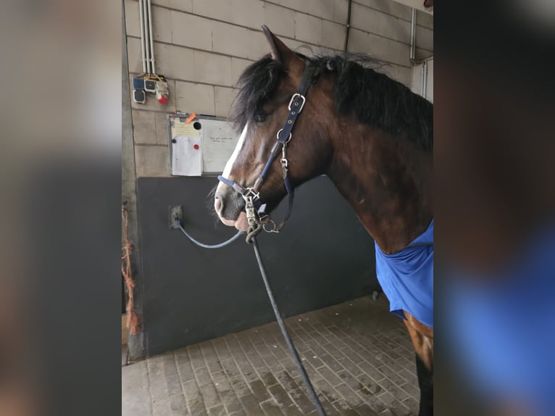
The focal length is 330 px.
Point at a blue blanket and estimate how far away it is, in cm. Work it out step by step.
Pixel: (409, 277)
Edges: (412, 315), (432, 219)
Apparent span = √((432 − 412)² + (315 − 219)²) = 98 px
Real span ≈ 33.0 cm
Distance from the camera = focal length × real span ÷ apparent span = 330 × 33.0 ÷ 98 = 111.1 cm
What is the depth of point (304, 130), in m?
1.114
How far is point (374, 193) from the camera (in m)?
1.106
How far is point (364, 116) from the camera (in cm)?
106.3
